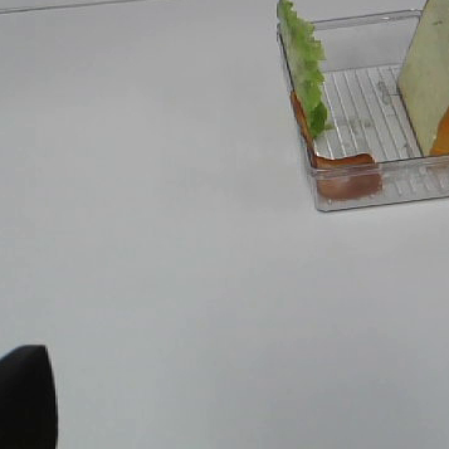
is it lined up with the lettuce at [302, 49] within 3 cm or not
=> no
